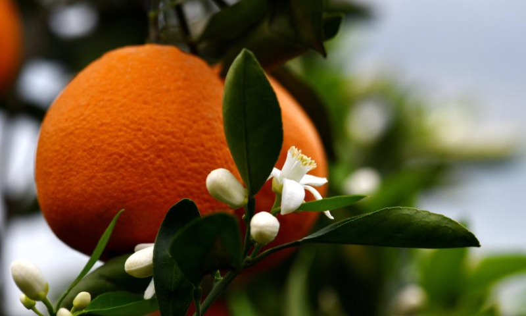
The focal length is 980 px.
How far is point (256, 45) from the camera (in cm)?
31.1
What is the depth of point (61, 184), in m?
0.279
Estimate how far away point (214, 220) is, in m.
0.230
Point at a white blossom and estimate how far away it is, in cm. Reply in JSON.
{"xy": [296, 181], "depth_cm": 26.4}
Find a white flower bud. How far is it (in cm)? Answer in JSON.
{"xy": [226, 188], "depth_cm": 25.3}
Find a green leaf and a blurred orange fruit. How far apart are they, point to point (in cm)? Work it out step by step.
Green leaf: at (397, 230), depth ≈ 25.2 cm
Blurred orange fruit: at (144, 147), depth ≈ 27.4 cm
Offset across the image ≈ 7.1 cm
Depth offset = 27.4 - 25.2 = 2.2 cm
Straight-line distance = √(offset across the image² + depth offset²) = √(7.1² + 2.2²) = 7.4 cm
